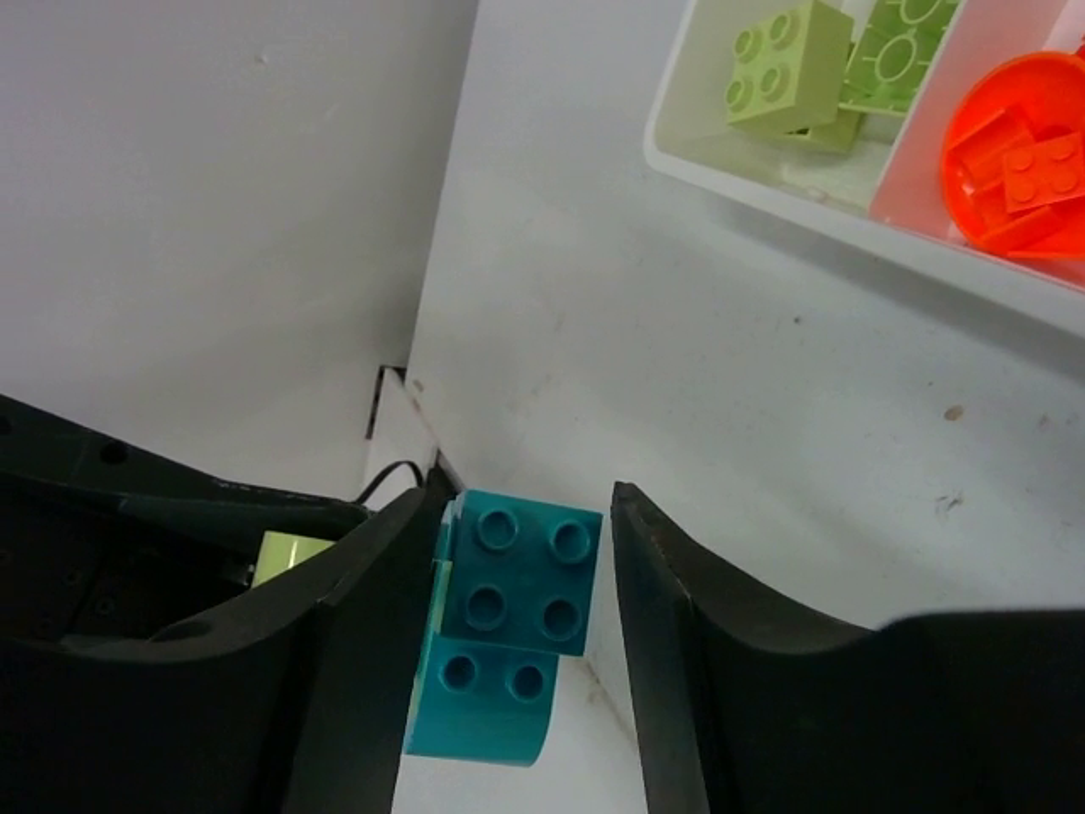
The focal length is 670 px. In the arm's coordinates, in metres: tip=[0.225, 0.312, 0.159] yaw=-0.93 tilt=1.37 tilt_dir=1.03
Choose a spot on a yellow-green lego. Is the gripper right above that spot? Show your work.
Yellow-green lego: pixel (785, 85)
Going straight down, the gripper lands at: (906, 522)
Gap right in the picture ≈ 0.019 m (measured in the arm's xy plane; from this camera angle, the point appears left of the landing spot)
Gap up in the picture ≈ 0.128 m
Picture right, in the arm's axes = (cos(yaw), sin(yaw)) = (cos(-0.93), sin(-0.93)) = (0.598, -0.802)
Picture up, in the arm's axes = (-sin(yaw), cos(yaw)) = (0.802, 0.598)
Move = gap right × picture right + gap up × picture up = 0.019 × (0.598, -0.802) + 0.128 × (0.802, 0.598) = (0.114, 0.061) m
New position = tip + move = (0.225, 0.312) + (0.114, 0.061) = (0.339, 0.373) m
Distance to move = √(0.114² + 0.061²) = 0.129 m
Lined up (within 0.02 m)? 0.129 ≥ 0.02, so no
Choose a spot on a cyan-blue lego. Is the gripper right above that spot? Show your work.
Cyan-blue lego: pixel (511, 606)
Going straight down, the gripper lands at: (906, 522)
Gap right in the picture ≈ 0.000 m
Gap up in the picture ≈ -0.024 m
Picture right, in the arm's axes = (cos(yaw), sin(yaw)) = (cos(-0.93), sin(-0.93)) = (0.598, -0.802)
Picture up, in the arm's axes = (-sin(yaw), cos(yaw)) = (0.802, 0.598)
Move = gap right × picture right + gap up × picture up = 0.000 × (0.598, -0.802) + (-0.024) × (0.802, 0.598) = (-0.019, -0.014) m
New position = tip + move = (0.225, 0.312) + (-0.019, -0.014) = (0.206, 0.298) m
Distance to move = √((-0.019)² + (-0.014)²) = 0.024 m
Lined up (within 0.02 m)? 0.024 ≥ 0.02, so no
